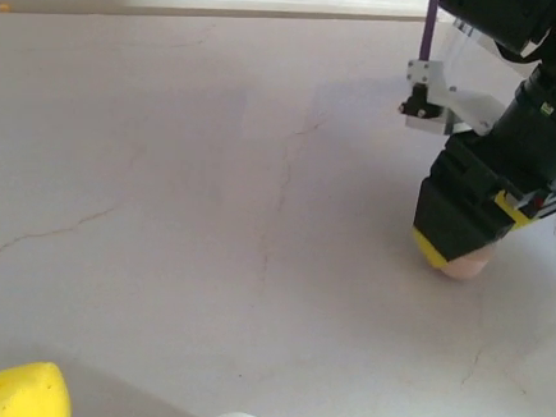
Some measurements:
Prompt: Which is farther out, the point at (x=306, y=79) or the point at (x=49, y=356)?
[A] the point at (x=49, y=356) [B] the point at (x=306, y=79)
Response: B

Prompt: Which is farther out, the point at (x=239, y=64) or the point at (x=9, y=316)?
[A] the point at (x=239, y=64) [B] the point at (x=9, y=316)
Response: A

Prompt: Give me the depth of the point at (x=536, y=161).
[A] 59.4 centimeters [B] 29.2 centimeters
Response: B

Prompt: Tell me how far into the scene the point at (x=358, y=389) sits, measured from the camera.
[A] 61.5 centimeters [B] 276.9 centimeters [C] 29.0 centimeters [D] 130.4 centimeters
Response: C

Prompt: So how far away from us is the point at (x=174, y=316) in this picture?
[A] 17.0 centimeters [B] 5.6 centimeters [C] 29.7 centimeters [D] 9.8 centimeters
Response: C

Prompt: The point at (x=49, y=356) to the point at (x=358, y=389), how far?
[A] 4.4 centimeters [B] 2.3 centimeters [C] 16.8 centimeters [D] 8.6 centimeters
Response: C

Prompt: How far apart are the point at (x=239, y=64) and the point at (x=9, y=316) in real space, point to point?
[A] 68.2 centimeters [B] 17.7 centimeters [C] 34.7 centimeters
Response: C

